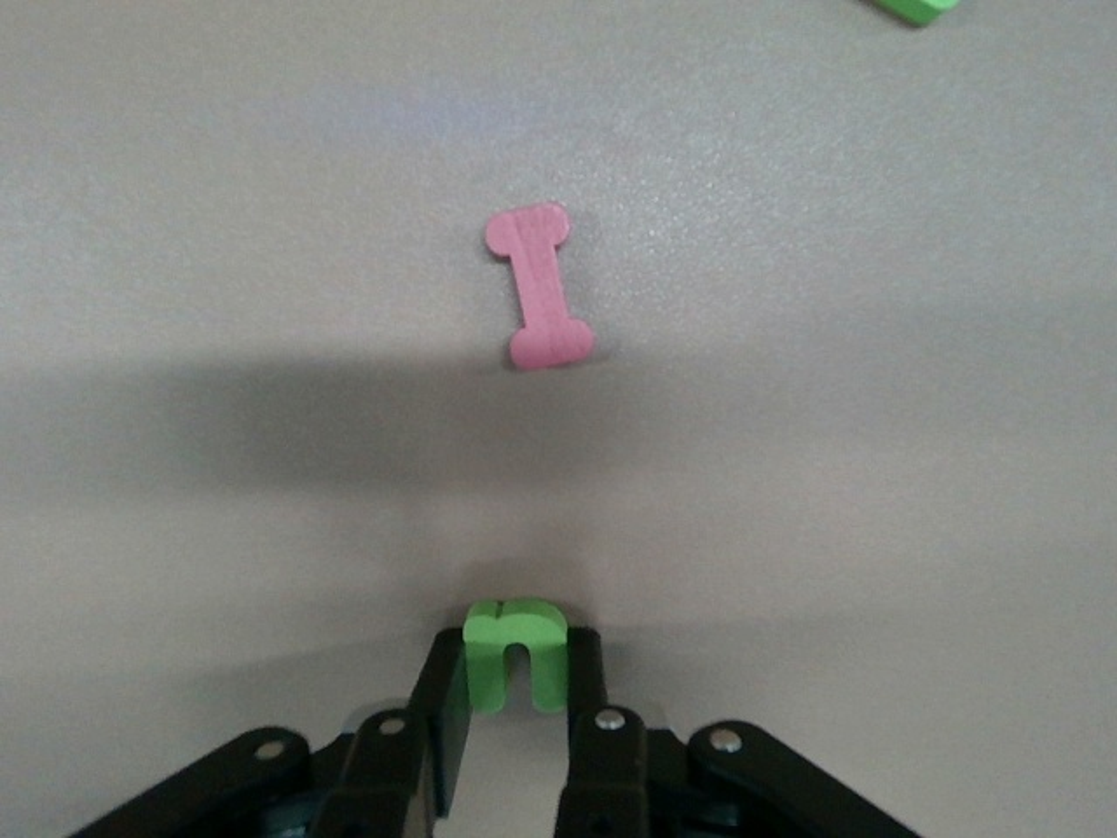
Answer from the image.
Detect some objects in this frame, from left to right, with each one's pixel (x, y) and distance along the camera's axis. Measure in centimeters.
1. green plastic piece: [491, 627]; 14.6 cm
2. pink bone-shaped block: [529, 236]; 13.5 cm

